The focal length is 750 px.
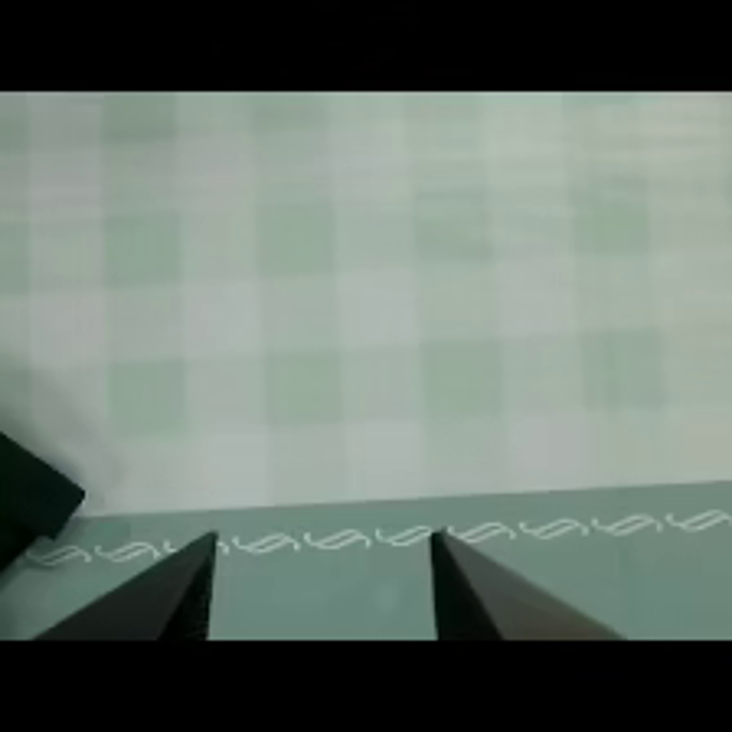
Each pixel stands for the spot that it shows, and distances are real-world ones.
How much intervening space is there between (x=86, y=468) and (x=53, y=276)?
0.10 metres

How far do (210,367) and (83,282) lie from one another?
83 mm

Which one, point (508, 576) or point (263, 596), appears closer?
point (508, 576)

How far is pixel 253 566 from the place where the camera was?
14.87 inches

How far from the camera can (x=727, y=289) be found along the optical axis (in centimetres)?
38.7

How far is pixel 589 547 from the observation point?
373 mm

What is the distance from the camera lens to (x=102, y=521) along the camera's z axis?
38.4 cm

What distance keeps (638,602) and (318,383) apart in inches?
7.55

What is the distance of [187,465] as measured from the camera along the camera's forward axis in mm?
384

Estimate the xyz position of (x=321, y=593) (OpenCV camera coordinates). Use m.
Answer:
(0.002, 0.093, 0.375)

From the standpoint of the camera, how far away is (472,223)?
0.40 m

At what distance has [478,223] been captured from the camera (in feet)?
1.30

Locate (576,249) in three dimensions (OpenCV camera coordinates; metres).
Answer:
(0.136, -0.082, 0.393)

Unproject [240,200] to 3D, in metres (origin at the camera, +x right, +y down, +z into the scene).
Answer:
(-0.042, -0.111, 0.402)

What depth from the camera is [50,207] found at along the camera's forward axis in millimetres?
406

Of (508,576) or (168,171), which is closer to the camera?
(508,576)

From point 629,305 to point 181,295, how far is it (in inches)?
9.17

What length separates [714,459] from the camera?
1.235 ft

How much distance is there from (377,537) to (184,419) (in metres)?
0.12

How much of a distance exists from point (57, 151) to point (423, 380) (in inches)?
9.29
